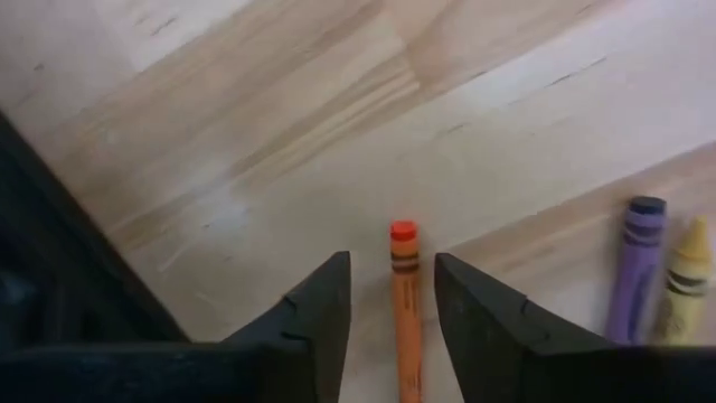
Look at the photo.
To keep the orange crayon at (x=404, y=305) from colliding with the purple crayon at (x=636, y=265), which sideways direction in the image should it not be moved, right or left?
Right.

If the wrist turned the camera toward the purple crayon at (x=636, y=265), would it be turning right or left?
Right.

